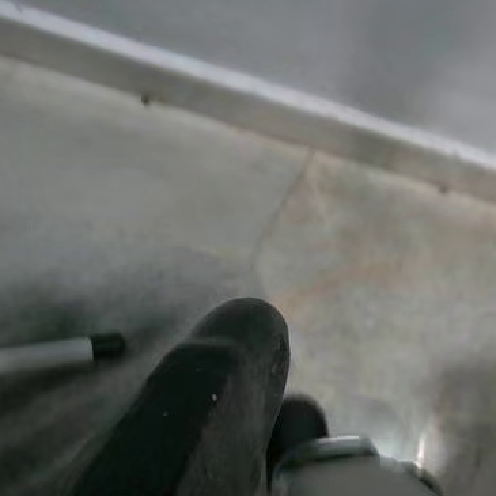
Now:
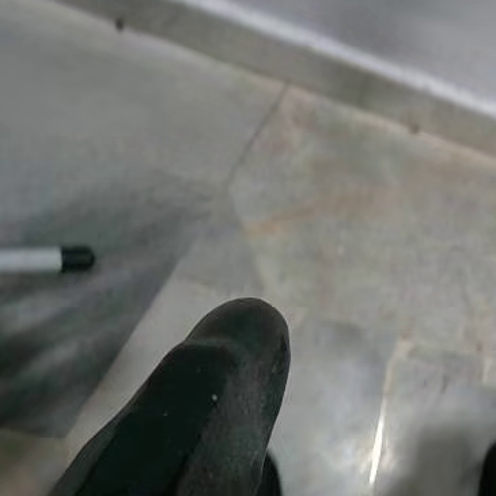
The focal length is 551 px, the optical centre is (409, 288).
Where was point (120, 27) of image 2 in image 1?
[146, 103]
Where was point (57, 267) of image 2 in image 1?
[88, 358]
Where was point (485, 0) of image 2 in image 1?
out of view
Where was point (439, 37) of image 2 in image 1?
[467, 108]
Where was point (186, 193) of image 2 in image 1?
[214, 271]
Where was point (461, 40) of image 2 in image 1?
[490, 111]
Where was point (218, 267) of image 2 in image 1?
hidden
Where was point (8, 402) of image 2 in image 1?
[44, 494]
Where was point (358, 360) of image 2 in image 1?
[389, 438]
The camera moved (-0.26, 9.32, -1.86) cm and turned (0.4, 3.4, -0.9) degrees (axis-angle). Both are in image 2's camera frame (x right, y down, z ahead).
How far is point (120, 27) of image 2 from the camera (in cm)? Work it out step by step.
Same point in image 1: (146, 103)
Lens distortion: small
Without the rotation = (146, 103) rotated by (-0.4, -3.4, 0.9) degrees = (108, 97)
Shift in y = 97 − 27 = 70 px
Pixels from centre = 97 − 288 = -191 px
Depth = (focal length × move down − pixels from centre × move ahead) ÷ shift = (551 × 9.32 − (-191) × (-1.86)) ÷ 70 = (5135.32 − 355.26) ÷ 70 = 4780.06 ÷ 70 = 68.3 cm
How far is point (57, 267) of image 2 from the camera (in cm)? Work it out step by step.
Same point in image 1: (88, 358)
Lens distortion: small
Without the rotation = (88, 358) rotated by (-0.4, -3.4, 0.9) degrees = (41, 359)
Shift in y = 359 − 267 = 92 px
Pixels from centre = 359 − 288 = 71 px
Depth = (focal length × move down − pixels from centre × move ahead) ÷ shift = (551 × 9.32 − 71 × (-1.86)) ÷ 92 = (5135.32 − (-132.06)) ÷ 92 = 5267.38 ÷ 92 = 57.3 cm
